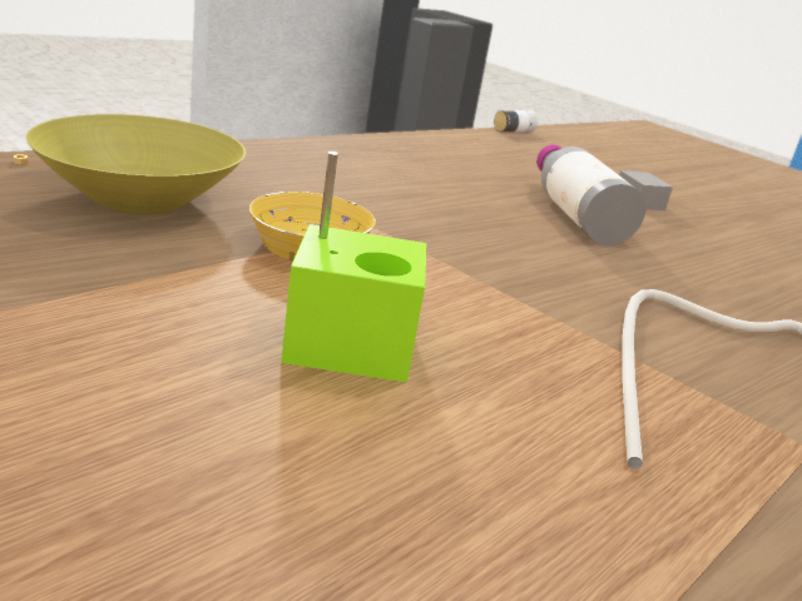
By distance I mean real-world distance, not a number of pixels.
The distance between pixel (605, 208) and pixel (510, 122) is 35.0 centimetres.
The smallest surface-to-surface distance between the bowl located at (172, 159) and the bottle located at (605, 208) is 27.0 centimetres.
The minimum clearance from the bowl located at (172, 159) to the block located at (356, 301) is 12.5 centimetres.
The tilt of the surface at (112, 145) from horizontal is 44°.
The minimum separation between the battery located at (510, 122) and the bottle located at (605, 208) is 19.4 centimetres.
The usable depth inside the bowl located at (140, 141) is 3.8 centimetres.
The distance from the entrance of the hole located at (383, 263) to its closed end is 1.2 centimetres.
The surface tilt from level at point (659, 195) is 90°.
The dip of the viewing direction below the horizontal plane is 26°.
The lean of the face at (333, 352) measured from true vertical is 0°.
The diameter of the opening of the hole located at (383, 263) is 2.9 centimetres.
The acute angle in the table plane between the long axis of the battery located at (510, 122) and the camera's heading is 54°.
